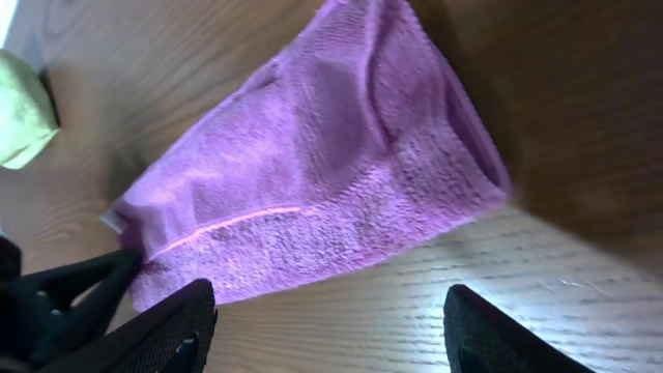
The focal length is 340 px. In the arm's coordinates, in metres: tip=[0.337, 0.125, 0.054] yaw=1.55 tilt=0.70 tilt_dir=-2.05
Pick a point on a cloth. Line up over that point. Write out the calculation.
Cloth: pixel (322, 177)
Going straight down, the gripper lands at: (419, 249)
Offset right in the picture ≈ -0.035 m
Offset up in the picture ≈ 0.030 m
Picture right, in the arm's axes = (cos(yaw), sin(yaw)) = (cos(1.55), sin(1.55)) = (0.021, 1.000)
Picture up, in the arm's axes = (-sin(yaw), cos(yaw)) = (-1.000, 0.021)
Move = offset right · picture right + offset up · picture up = -0.035 · (0.021, 1.000) + 0.030 · (-1.000, 0.021) = (-0.031, -0.034) m
Goal = tip + move = (0.337, 0.125) + (-0.031, -0.034) = (0.306, 0.091) m
Length of the move = √((-0.031)² + (-0.034)²) = 0.046 m
Lined up before moving (within 0.02 m)? 0.046 ≥ 0.02, so no
